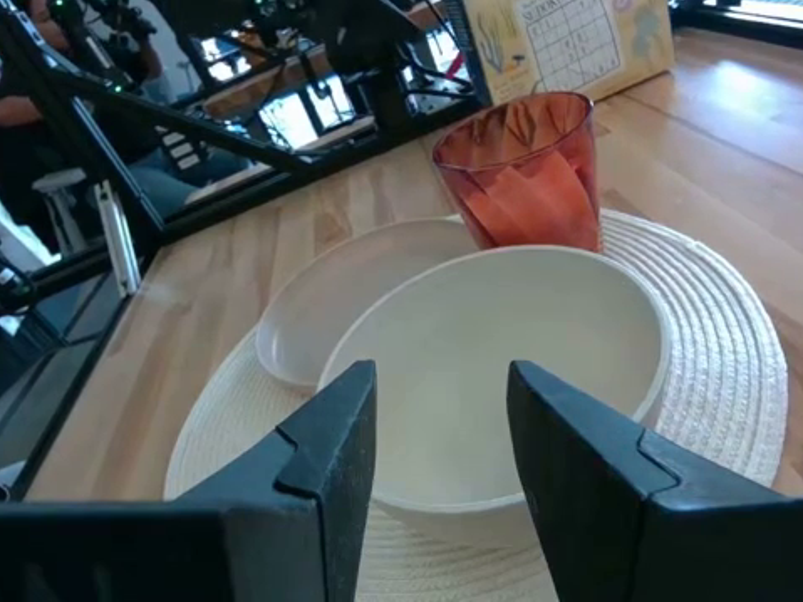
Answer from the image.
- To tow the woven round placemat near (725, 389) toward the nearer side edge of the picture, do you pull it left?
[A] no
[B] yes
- A
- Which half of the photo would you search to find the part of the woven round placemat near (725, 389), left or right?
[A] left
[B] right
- B
